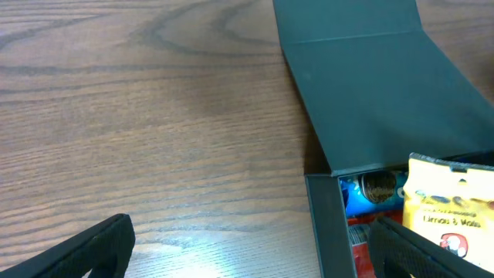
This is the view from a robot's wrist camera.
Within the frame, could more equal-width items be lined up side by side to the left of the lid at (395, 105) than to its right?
yes
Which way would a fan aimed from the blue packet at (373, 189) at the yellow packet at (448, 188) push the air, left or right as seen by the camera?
right
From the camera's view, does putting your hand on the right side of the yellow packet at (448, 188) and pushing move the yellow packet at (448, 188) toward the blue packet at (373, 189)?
yes
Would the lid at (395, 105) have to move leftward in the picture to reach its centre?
yes
